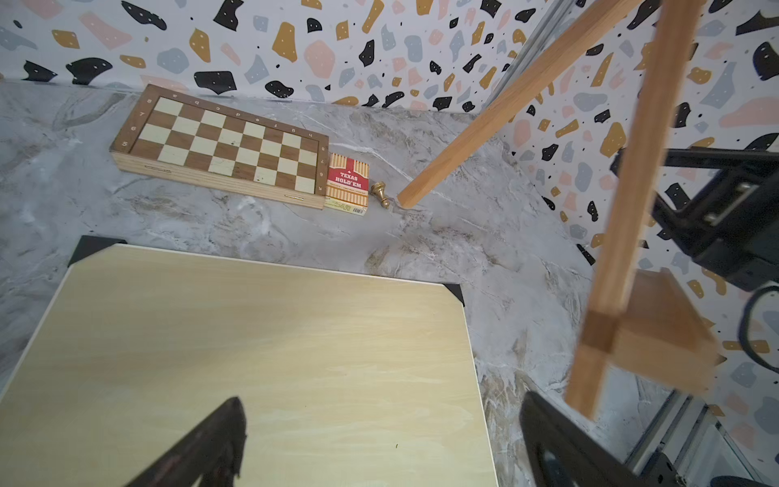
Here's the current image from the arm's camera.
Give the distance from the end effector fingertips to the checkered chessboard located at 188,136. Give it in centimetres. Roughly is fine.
~40 cm

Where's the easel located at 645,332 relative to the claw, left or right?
Right

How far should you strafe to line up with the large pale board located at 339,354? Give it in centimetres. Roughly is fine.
Left 5 cm

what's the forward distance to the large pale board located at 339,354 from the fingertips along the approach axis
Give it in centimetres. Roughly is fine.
~17 cm

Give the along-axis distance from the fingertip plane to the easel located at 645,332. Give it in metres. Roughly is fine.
~0.03 m

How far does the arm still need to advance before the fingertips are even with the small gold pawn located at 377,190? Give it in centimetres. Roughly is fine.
~38 cm

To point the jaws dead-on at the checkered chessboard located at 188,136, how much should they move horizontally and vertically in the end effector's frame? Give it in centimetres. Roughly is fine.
Left 25 cm, then up 6 cm

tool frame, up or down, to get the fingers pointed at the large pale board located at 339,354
Down

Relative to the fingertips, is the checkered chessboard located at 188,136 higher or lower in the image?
Higher

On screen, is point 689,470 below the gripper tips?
Yes

